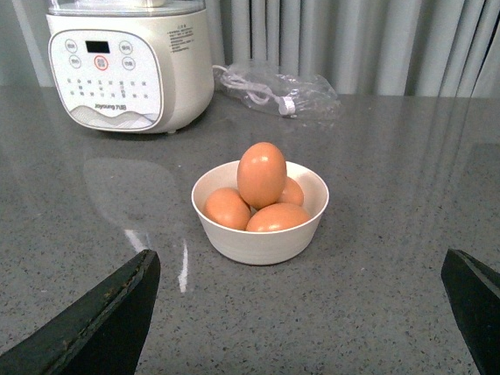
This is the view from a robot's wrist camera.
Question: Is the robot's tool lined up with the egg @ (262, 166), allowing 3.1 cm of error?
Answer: no

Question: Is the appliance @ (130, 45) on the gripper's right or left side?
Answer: left

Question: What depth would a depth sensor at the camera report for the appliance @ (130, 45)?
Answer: approx. 42.7 cm

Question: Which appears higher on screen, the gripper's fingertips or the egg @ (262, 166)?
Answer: the egg @ (262, 166)

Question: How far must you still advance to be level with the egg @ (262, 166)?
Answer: approx. 17.7 cm

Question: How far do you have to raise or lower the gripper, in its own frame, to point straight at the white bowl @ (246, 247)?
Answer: 11.0 cm down

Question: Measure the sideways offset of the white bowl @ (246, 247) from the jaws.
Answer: 2.4 cm left

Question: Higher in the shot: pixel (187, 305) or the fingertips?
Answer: the fingertips

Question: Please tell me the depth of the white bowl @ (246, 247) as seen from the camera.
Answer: approx. 27.1 cm

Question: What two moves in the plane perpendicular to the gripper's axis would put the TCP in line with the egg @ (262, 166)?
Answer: 1.2 cm left, 6.2 cm down

